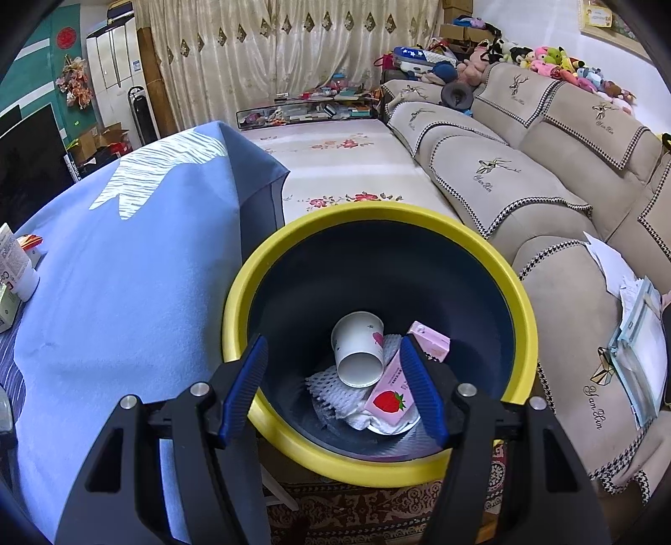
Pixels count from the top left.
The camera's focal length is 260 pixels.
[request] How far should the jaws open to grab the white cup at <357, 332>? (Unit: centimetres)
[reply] 5.8 centimetres
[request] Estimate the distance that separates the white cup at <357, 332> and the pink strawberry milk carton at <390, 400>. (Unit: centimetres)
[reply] 9.3 centimetres
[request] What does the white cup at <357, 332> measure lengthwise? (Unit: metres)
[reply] 0.092 metres
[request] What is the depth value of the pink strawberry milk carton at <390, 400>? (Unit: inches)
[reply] 10.9 inches
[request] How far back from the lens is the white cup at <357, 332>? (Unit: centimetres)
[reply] 29.9 centimetres
